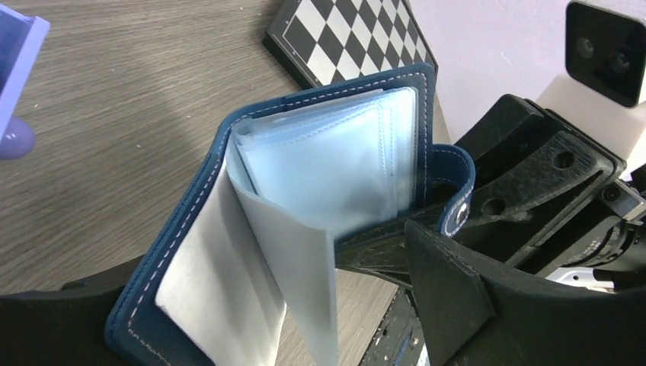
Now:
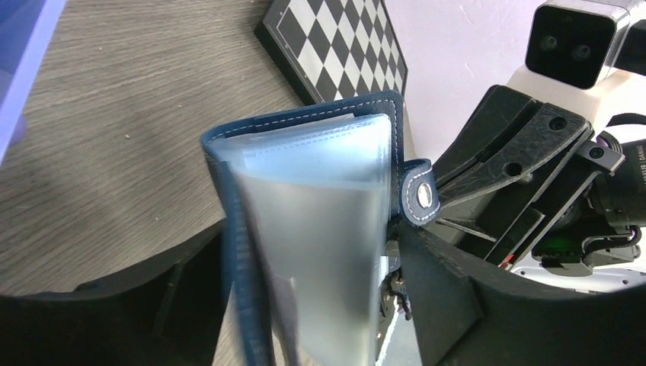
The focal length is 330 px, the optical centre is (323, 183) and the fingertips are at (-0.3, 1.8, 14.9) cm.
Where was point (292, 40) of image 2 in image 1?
[300, 46]
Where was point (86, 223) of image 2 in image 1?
[102, 224]
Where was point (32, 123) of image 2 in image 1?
[53, 139]
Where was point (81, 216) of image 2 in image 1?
[98, 219]
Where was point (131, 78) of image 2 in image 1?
[141, 94]
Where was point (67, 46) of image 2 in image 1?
[83, 70]
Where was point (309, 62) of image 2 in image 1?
[320, 67]
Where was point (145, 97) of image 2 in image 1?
[155, 110]
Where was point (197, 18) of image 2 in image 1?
[204, 35]
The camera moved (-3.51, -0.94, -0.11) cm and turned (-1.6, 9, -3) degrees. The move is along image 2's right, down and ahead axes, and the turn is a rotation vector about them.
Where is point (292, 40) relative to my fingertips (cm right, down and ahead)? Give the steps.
Match in image 1: (300, 46)
Lens distortion: small
Corrected for the turn = (300, 46) rotated by (1.6, -9, 3) degrees = (254, 29)
Disparity in x = 254 - 292 = -38 px
Pixels from centre = 254 - 323 = -69 px
Depth = (focal length * move right - pixels from centre * move ahead) / disparity = (330 * (-3.51) - (-69) * (-0.11)) / (-38) = (-1158.3 - 7.59) / (-38) = -1165.89 / (-38) = 30.7 cm
Right of the camera ~ -2.9 cm
Down from the camera ~ -13.5 cm
Offset = (right, down, depth) - fingertips = (-2.9, -13.5, 30.7) - (-0.3, 1.8, 14.9) = (-2.6, -15.3, 15.8) cm
Would the fingertips close on that exact spot? no
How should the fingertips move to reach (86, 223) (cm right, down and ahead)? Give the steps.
Match in image 1: (102, 224)
Lens distortion: small
Corrected for the turn = (102, 224) rotated by (1.6, -9, 3) degrees = (16, 205)
Disparity in x = 16 - 86 = -70 px
Pixels from centre = 16 - 323 = -307 px
Depth = (focal length * move right - pixels from centre * move ahead) / disparity = (330 * (-3.51) - (-307) * (-0.11)) / (-70) = (-1158.3 - 33.77) / (-70) = -1192.07 / (-70) = 17.0 cm
Right of the camera ~ -12.4 cm
Down from the camera ~ 2.0 cm
Offset = (right, down, depth) - fingertips = (-12.4, 2.0, 17.0) - (-0.3, 1.8, 14.9) = (-12.1, 0.2, 2.1) cm
Would the fingertips close on that exact spot? no
